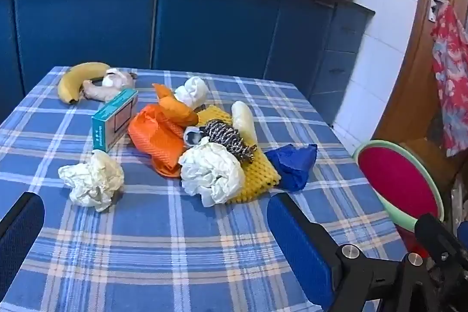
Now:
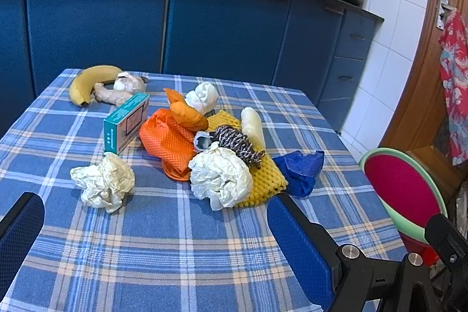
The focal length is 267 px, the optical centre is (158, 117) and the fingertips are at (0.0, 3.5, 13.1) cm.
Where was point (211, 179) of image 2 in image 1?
[202, 175]
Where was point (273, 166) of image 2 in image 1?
[265, 161]
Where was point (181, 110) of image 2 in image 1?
[170, 105]
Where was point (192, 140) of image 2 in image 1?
[182, 135]
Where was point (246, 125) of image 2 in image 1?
[237, 119]
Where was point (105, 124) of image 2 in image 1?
[93, 122]
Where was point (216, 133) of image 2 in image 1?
[206, 128]
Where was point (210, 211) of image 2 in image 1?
[202, 208]
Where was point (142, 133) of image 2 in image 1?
[131, 129]
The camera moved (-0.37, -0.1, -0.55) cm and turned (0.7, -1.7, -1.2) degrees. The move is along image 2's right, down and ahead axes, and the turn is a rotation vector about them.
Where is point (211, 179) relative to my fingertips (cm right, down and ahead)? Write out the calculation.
Match in image 1: (202, 175)
Lens distortion: small
With the camera's turn undone = (202, 175) rotated by (-0.7, 1.7, 1.2) degrees = (209, 180)
Disparity in x = 209 - 211 = -2 px, too small to triangulate
Estimated depth ≈ 25.6 cm
Right of the camera ≈ 5.3 cm
Down from the camera ≈ 6.3 cm
Offset = (right, down, depth) - fingertips = (5.3, 6.3, 25.6) - (0.0, 3.5, 13.1) = (5.3, 2.8, 12.5) cm
Between the fingers? no
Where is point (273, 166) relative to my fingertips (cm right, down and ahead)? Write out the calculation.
Match in image 1: (265, 161)
Lens distortion: too large to triangulate
Estimated depth ≈ 28.6 cm
Right of the camera ≈ 13.4 cm
Down from the camera ≈ 5.8 cm
Offset = (right, down, depth) - fingertips = (13.4, 5.8, 28.6) - (0.0, 3.5, 13.1) = (13.4, 2.3, 15.5) cm
Between the fingers? no
